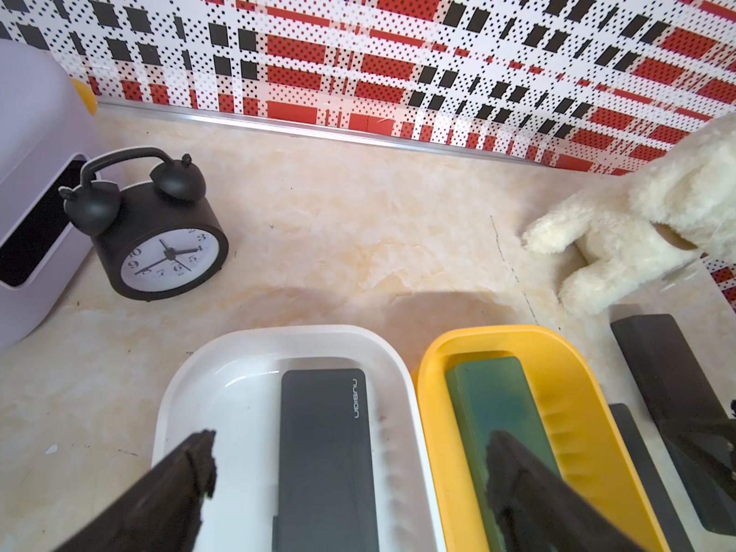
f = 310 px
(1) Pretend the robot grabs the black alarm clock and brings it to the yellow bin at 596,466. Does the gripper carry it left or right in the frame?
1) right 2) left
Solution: 1
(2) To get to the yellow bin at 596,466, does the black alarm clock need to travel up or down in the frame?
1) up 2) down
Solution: 2
